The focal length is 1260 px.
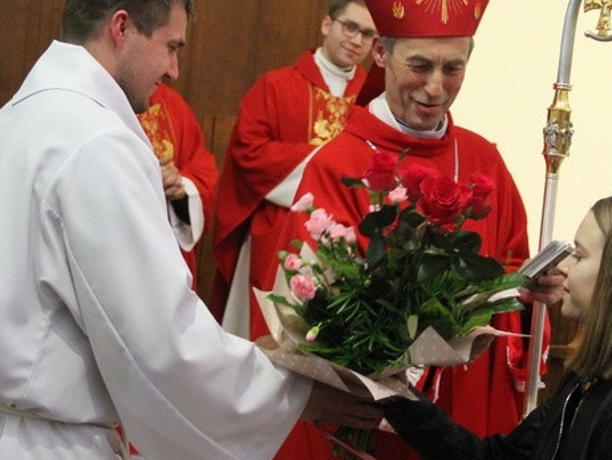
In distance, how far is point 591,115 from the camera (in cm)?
842

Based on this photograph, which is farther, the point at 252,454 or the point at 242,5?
the point at 242,5

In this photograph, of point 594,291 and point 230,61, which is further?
point 230,61

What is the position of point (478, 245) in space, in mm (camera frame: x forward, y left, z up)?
(2163, -296, -26)

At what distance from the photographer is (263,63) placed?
6332 millimetres

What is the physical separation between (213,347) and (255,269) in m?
3.11

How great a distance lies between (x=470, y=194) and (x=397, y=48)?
800mm

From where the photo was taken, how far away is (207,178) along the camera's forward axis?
5.37 meters

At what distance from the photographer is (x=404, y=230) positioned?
2.15 m

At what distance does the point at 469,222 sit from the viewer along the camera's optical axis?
285 cm

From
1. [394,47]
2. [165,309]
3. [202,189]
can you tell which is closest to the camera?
[165,309]

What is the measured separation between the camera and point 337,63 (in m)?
5.73

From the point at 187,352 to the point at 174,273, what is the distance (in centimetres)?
13

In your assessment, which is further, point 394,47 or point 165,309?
point 394,47

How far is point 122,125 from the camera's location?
213 centimetres

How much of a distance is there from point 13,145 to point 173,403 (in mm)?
501

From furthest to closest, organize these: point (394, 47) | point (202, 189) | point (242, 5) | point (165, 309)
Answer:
point (242, 5) → point (202, 189) → point (394, 47) → point (165, 309)

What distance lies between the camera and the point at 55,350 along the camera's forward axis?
2.06 metres

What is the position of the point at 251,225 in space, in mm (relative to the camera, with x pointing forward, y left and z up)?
(5363, 230, 20)

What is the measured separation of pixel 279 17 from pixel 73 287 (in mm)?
4463

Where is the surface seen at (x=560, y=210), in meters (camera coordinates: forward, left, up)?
(8.45, -1.72, 0.13)

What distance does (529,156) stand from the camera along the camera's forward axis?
825cm

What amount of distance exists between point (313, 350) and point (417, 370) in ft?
0.91
